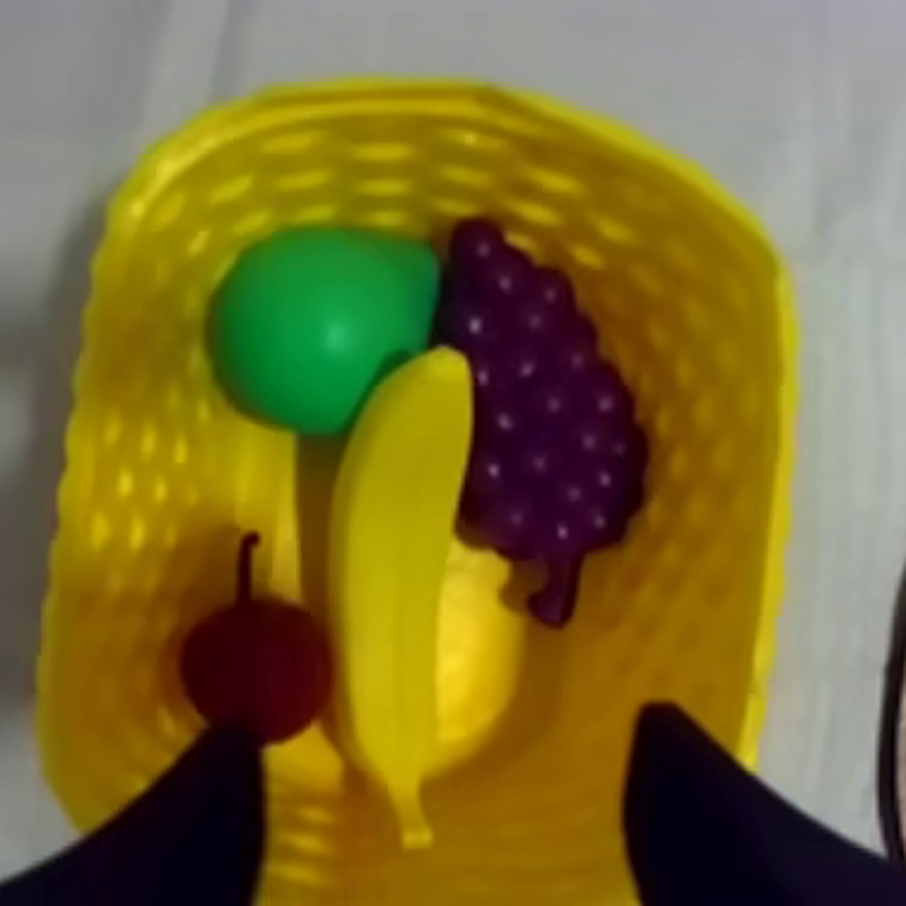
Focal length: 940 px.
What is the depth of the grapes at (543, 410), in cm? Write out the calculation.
True span ≈ 12.9 cm
Edges: (523, 253), (570, 616)
Span in pixels = √((570 - 523)² + (616 - 253)²) = 366 px
Distance = focal length · true span / span in pixels = 940 · 12.9 / 366 = 33.1 cm
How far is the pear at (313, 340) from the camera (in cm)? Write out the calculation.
True span ≈ 6.9 cm
Edges: (292, 429), (342, 228)
Span in pixels = √((342 - 292)² + (429 - 228)²) = 207 px
Distance = focal length · true span / span in pixels = 940 · 6.9 / 207 = 31.3 cm
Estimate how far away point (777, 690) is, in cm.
34.8
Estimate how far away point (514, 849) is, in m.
0.275
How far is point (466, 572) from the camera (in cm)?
33.6
